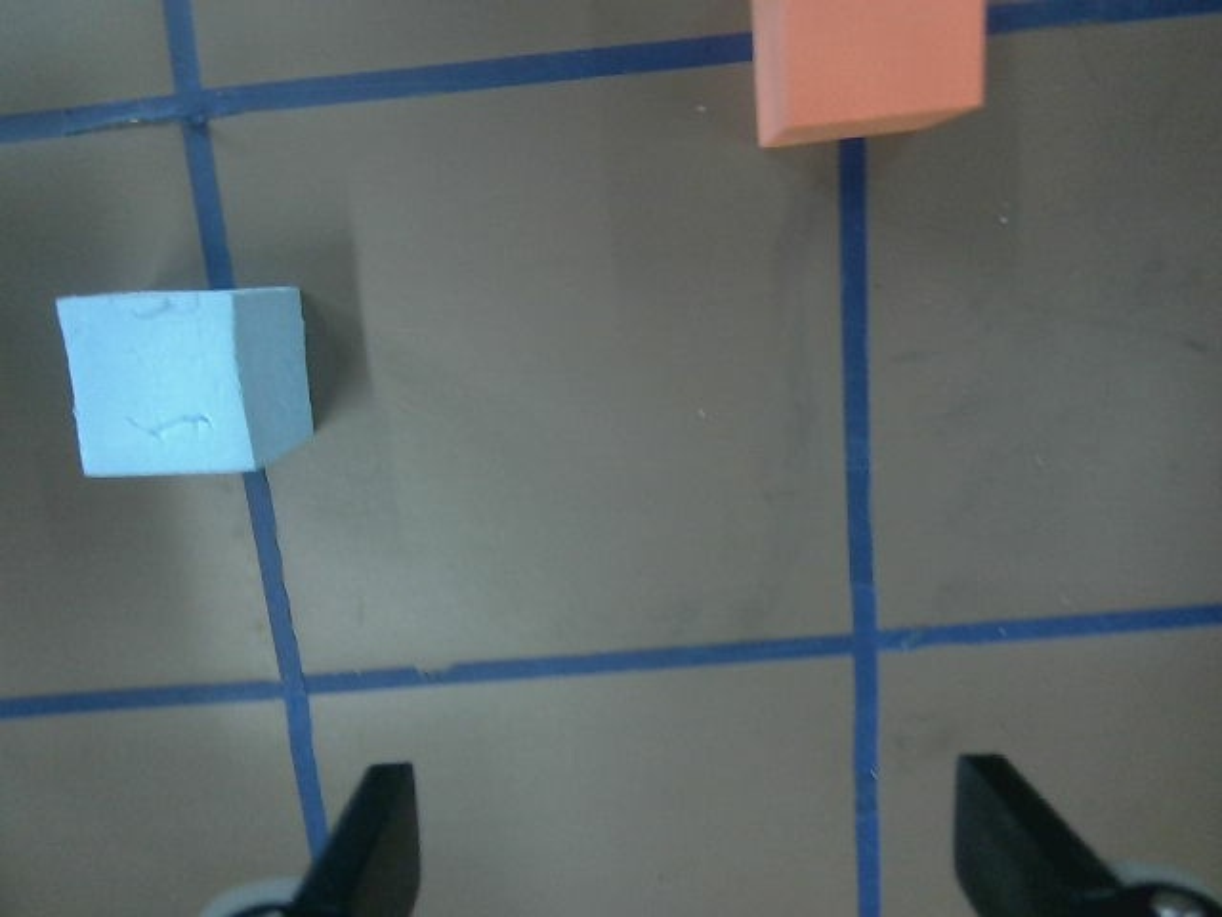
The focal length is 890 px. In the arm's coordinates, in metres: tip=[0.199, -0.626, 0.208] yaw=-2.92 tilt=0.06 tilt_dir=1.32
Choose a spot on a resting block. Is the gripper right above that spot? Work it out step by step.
Resting block: pixel (188, 381)
Where the gripper would land: (659, 517)
Error right in the image ≈ -0.156 m
Error up in the image ≈ 0.064 m
Image right, in the arm's axes = (cos(yaw), sin(yaw)) = (cos(-2.92), sin(-2.92)) = (-0.976, -0.220)
Image up, in the arm's axes = (-sin(yaw), cos(yaw)) = (0.220, -0.976)
Move = error right * image right + error up * image up = -0.156 * (-0.976, -0.220) + 0.064 * (0.220, -0.976) = (0.166, -0.028) m
Goal = tip + move = (0.199, -0.626) + (0.166, -0.028) = (0.365, -0.654) m
Distance to move = sqrt(0.166^2 + (-0.028)^2) = 0.168 m
Lined up (within 0.02 m)? 0.168 >= 0.02, so no
